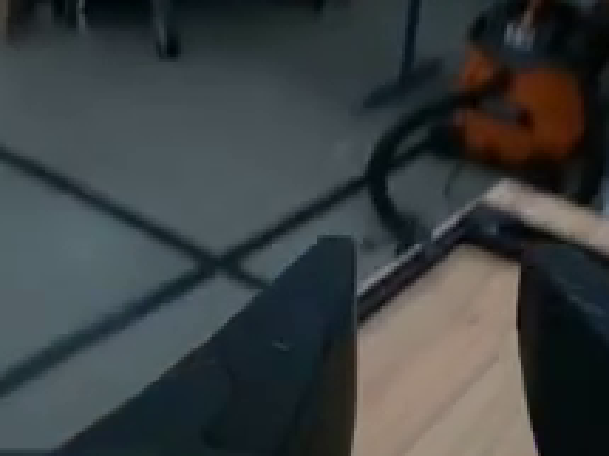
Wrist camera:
[request] Is the gap between the camera and the surface at <423, 162> smaller than 1 metre?
[A] Yes
[B] No
[reply] [B]
[request] Is the gap between the camera and the surface at <109, 256> smaller than 1 metre?
[A] No
[B] Yes
[reply] [A]
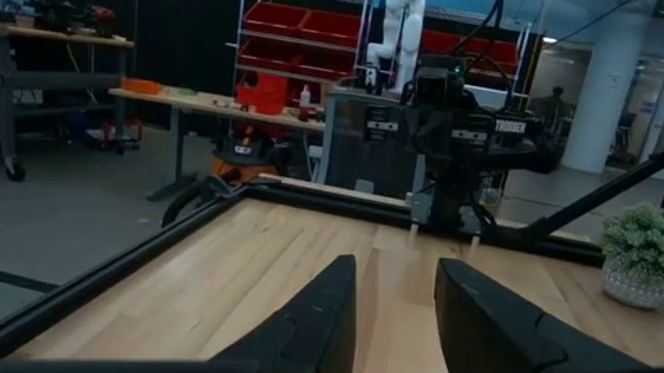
[request] Is the gap between the camera and the surface at <27, 265> smaller than 1 metre?
[A] No
[B] Yes
[reply] [A]
[request] Is the gap between the camera and the surface at <107, 40> smaller than 5 metres?
[A] Yes
[B] No
[reply] [A]
